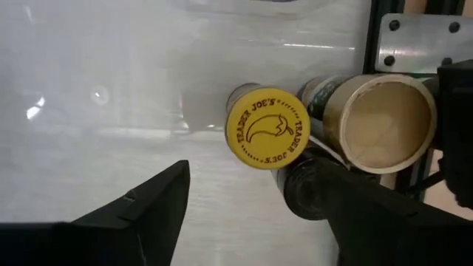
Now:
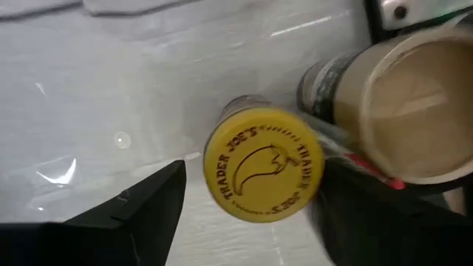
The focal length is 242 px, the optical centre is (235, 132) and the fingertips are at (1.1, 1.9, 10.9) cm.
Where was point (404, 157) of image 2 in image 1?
[360, 149]
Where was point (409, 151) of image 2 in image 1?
[364, 146]
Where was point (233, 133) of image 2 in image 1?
[257, 97]
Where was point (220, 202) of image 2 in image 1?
[232, 144]
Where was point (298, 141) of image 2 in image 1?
[298, 118]
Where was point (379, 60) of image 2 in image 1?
[364, 83]
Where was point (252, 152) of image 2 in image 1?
[267, 115]
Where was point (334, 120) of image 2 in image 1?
[322, 117]
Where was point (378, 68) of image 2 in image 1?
[361, 87]
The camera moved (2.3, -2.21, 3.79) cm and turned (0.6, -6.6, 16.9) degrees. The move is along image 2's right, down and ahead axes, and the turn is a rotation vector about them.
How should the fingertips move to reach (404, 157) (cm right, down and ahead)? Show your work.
Match in image 1: (360, 149)
Lens distortion: small
Without the rotation = (360, 149) rotated by (-0.6, 6.6, -16.9) degrees = (397, 109)
Disparity in y = 109 - 157 = -48 px
Pixels from centre = 109 - 132 = -23 px
Depth = (focal length × move down - pixels from centre × move ahead) / disparity = (242 × (-2.21) - (-23) × 3.79) / (-48) = (-534.82 - (-87.17)) / (-48) = -447.65 / (-48) = 9.3 cm
Right of the camera = (x - centre x) × depth / focal length = (404 - 235) × 9.3 / 242 = 6.5 cm
Down from the camera = (y - centre y) × depth / focal length = (157 - 132) × 9.3 / 242 = 1.0 cm
From the fingertips = (right, down, depth) - fingertips = (6.5, 1.0, 9.3) - (1.1, 1.9, 10.9) = (5.4, -0.9, -1.6) cm
Would closing now pinch that exact spot? no
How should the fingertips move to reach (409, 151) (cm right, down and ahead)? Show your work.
Match in image 1: (364, 146)
Lens distortion: small
Without the rotation = (364, 146) rotated by (-0.6, 6.6, -16.9) degrees = (401, 104)
Disparity in y = 104 - 151 = -47 px
Pixels from centre = 104 - 132 = -28 px
Depth = (focal length × move down - pixels from centre × move ahead) / disparity = (242 × (-2.21) - (-28) × 3.79) / (-47) = (-534.82 - (-106.12)) / (-47) = -428.7 / (-47) = 9.1 cm
Right of the camera = (x - centre x) × depth / focal length = (409 - 235) × 9.1 / 242 = 6.5 cm
Down from the camera = (y - centre y) × depth / focal length = (151 - 132) × 9.1 / 242 = 0.7 cm
From the fingertips = (right, down, depth) - fingertips = (6.5, 0.7, 9.1) - (1.1, 1.9, 10.9) = (5.4, -1.2, -1.8) cm
Would closing now pinch that exact spot? no
